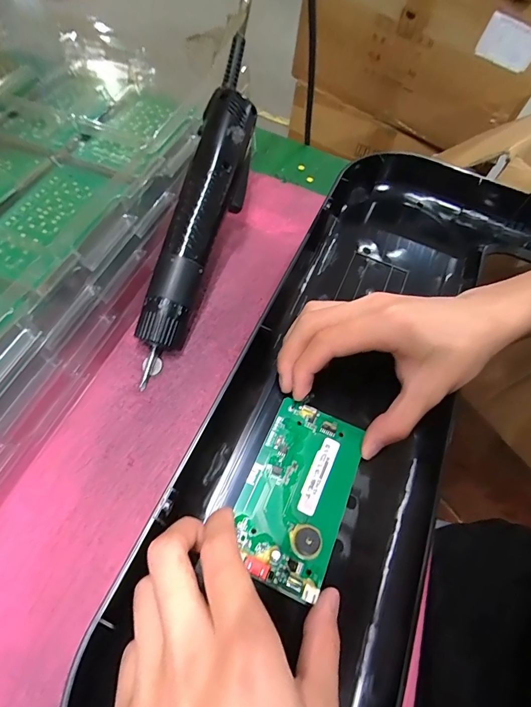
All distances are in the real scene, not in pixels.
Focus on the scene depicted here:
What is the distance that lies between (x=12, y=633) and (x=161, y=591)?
9.4 cm

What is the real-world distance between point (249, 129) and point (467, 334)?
0.214 metres

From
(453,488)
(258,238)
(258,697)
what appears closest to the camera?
(258,697)

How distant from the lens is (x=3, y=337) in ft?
0.671

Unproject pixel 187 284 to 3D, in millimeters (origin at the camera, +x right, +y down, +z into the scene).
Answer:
(-54, -48, 275)

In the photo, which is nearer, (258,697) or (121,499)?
(258,697)

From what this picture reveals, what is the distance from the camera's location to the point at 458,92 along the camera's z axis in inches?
31.72

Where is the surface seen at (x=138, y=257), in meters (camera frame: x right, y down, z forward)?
(-0.094, -0.072, 0.294)

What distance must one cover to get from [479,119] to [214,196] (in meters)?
0.818

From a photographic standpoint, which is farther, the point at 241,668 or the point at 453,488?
the point at 453,488

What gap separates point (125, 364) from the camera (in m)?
0.282

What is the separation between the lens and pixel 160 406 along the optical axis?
0.267 meters

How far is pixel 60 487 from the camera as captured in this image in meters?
0.234

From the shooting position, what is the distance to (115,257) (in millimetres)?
270

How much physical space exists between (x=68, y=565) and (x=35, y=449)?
7.1 centimetres

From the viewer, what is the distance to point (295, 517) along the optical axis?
23.1 cm

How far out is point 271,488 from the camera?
23.9 centimetres

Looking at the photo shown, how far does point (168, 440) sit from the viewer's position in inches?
10.07

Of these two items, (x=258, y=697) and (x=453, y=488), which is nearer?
(x=258, y=697)

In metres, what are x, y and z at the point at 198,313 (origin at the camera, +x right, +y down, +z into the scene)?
(-0.052, -0.031, 0.308)

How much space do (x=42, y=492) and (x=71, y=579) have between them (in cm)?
5.2

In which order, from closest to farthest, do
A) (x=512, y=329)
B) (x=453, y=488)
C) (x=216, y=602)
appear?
(x=216, y=602) < (x=512, y=329) < (x=453, y=488)

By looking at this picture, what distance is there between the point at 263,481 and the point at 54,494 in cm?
12.3
